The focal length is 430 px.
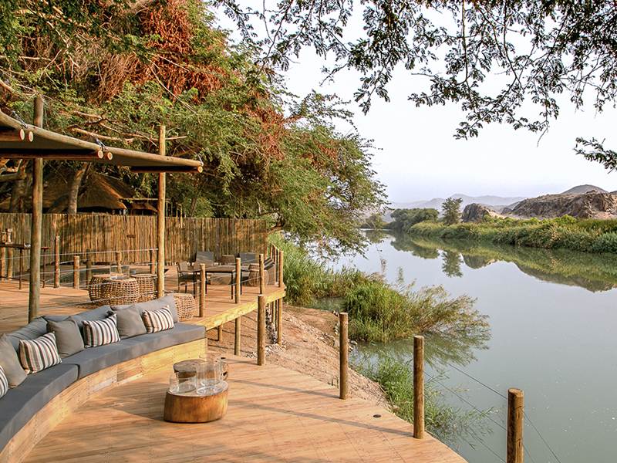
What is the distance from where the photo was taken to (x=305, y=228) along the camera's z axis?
43.7 feet

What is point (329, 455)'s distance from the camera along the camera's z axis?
126 inches

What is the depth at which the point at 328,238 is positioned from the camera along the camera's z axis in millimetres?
14914

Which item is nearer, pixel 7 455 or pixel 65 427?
pixel 7 455

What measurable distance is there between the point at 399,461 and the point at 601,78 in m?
4.42

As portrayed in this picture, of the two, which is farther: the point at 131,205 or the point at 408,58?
the point at 131,205

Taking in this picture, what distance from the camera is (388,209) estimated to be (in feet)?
56.0

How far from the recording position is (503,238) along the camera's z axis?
3509 cm

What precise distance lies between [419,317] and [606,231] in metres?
21.0

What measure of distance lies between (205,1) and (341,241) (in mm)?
8647

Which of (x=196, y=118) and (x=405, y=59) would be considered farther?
(x=196, y=118)

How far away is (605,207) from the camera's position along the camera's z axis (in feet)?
122

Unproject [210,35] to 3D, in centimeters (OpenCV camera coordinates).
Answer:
(-248, -496, 1100)

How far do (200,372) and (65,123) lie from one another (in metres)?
7.47

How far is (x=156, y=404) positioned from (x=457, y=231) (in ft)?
146

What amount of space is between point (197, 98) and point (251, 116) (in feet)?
4.73

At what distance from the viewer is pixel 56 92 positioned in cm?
988

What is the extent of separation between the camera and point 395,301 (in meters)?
12.2

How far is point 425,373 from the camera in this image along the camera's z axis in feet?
29.2

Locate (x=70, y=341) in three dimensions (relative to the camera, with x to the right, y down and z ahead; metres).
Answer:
(-2.29, 1.06, 4.16)

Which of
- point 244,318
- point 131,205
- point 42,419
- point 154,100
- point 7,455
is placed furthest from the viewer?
point 131,205

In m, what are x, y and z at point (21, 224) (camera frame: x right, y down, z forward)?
(-6.98, -0.18, 10.55)

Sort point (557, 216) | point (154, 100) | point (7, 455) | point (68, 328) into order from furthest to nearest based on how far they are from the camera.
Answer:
point (557, 216) → point (154, 100) → point (68, 328) → point (7, 455)
